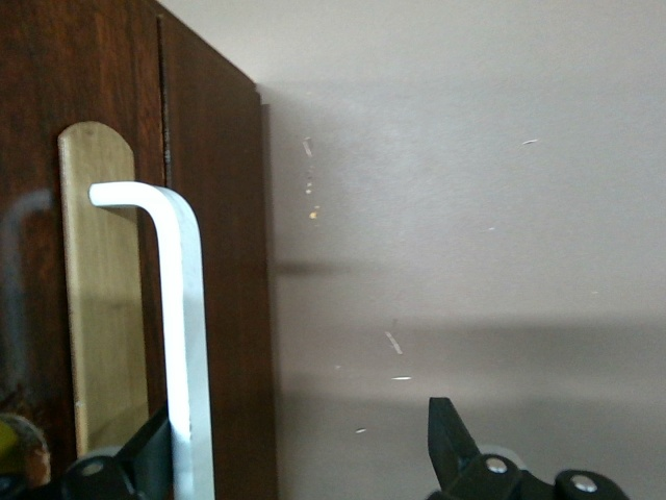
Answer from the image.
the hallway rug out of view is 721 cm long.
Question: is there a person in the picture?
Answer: no, nobody's there

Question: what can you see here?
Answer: there's a dark brown wooden surface, a bent silvery-white handle on a light tan plate, a grey wall, and black gripper parts with screws.

Question: Tell me the distance from the viewpoint to pixel (40,339).
Answer: around 11.3 centimeters

Question: Is pixel (459,202) or is the white handle @ (187,344) the farther one from the camera?
Answer: pixel (459,202)

Question: What is the direct line distance between pixel (352,55) and the white handle @ (187,344)?
Answer: around 21.3 centimeters

Question: What's the z-distance of pixel (72,185) from the camera?
Answer: around 12.3 centimeters

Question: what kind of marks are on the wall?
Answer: it has a few small scattered chips and scuffs.

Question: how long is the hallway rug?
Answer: the hallway rug is 721 cm long.

